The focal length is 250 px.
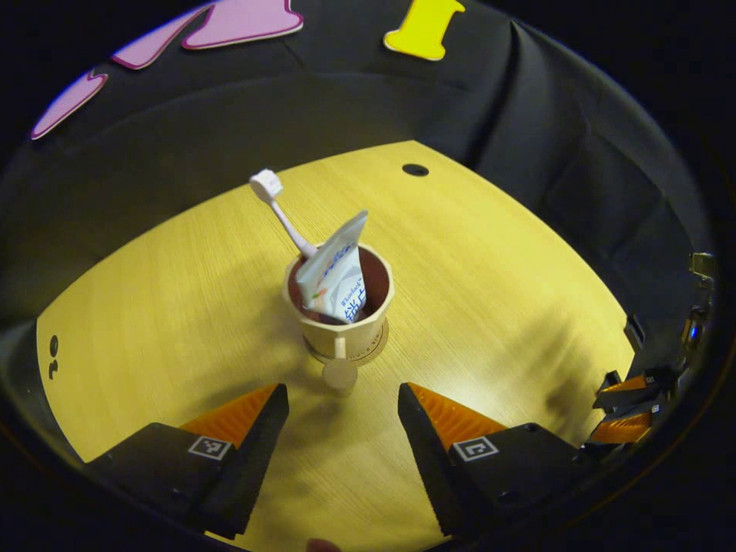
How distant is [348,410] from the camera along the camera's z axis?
0.661 ft

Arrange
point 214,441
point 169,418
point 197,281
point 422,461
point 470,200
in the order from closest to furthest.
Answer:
point 214,441 < point 422,461 < point 169,418 < point 197,281 < point 470,200

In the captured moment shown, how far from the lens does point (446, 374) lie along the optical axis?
0.230 metres

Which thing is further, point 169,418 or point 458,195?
point 458,195

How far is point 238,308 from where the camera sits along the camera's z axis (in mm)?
248

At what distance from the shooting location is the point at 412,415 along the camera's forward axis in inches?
4.28

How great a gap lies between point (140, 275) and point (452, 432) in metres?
0.420

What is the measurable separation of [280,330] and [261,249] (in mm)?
129

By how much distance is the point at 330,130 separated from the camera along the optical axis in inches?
14.26

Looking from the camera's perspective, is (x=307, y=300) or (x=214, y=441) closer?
(x=214, y=441)

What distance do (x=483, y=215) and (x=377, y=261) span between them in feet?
0.991

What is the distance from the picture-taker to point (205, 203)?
0.337 m

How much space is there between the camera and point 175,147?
213 mm

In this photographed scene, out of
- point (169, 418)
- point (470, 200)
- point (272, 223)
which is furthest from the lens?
point (470, 200)

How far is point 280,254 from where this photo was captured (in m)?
0.295

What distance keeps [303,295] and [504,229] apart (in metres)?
0.389

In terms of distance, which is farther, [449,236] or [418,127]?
[418,127]

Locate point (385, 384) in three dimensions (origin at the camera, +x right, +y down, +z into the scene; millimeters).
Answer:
(19, 121, 220)

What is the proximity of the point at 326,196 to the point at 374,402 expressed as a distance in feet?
1.072

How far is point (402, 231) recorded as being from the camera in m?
0.335

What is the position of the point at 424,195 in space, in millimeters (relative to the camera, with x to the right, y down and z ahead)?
(97, -153, 388)

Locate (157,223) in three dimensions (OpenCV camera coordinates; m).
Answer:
(-0.357, -0.109, 0.297)

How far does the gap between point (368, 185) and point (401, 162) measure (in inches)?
4.81
